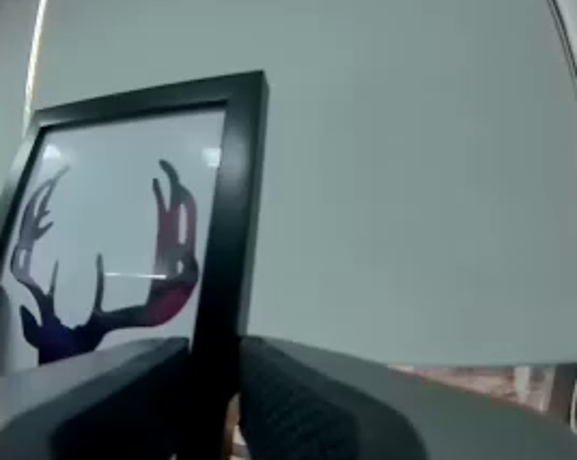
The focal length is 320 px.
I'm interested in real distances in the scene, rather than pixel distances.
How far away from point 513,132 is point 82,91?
47.98 inches

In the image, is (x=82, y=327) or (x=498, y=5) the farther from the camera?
(x=498, y=5)

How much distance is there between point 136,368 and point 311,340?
2.197ft

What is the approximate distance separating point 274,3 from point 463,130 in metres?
0.535

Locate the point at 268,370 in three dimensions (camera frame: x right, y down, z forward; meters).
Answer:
(-0.005, 0.043, 0.098)

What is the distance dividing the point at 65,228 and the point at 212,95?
0.302 ft

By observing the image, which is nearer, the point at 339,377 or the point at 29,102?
the point at 339,377

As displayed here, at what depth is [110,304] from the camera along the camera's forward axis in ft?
0.395

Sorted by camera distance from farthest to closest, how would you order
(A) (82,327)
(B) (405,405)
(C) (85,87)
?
(C) (85,87), (A) (82,327), (B) (405,405)

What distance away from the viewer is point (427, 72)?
618 millimetres

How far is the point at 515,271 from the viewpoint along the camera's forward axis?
59.9 centimetres

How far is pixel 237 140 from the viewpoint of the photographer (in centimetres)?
12.6

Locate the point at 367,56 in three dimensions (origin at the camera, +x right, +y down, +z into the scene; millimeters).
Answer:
(184, -367, 648)

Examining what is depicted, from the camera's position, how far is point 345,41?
65.8cm

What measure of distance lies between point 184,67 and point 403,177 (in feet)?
2.037

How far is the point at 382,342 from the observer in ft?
2.211

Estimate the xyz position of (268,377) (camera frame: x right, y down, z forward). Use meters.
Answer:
(-0.005, 0.045, 0.098)

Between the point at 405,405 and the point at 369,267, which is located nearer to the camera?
the point at 405,405

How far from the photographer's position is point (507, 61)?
0.571 metres

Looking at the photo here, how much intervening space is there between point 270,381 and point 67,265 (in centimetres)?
10.0

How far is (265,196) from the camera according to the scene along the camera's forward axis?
2.388 feet

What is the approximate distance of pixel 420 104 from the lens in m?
0.628

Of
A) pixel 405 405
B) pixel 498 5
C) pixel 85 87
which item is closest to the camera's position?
pixel 405 405
